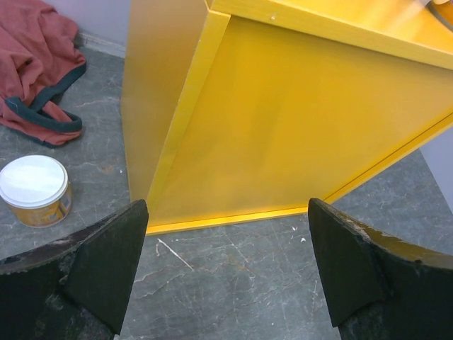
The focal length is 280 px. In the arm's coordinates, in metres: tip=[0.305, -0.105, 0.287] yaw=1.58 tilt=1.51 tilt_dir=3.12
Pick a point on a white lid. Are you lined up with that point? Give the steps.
White lid: pixel (33, 180)
Going straight down, the gripper lands at: (147, 299)
Error right in the picture ≈ -0.153 m
Error up in the picture ≈ 0.098 m
Picture right, in the arm's axes = (cos(yaw), sin(yaw)) = (cos(1.58), sin(1.58)) = (-0.009, 1.000)
Picture up, in the arm's axes = (-sin(yaw), cos(yaw)) = (-1.000, -0.009)
Move = error right · picture right + error up · picture up = -0.153 · (-0.009, 1.000) + 0.098 · (-1.000, -0.009) = (-0.097, -0.154) m
New position = tip + move = (0.305, -0.105) + (-0.097, -0.154) = (0.208, -0.259) m
Length of the move = √((-0.097)² + (-0.154)²) = 0.182 m
Lined up (within 0.02 m)? 0.182 ≥ 0.02, so no
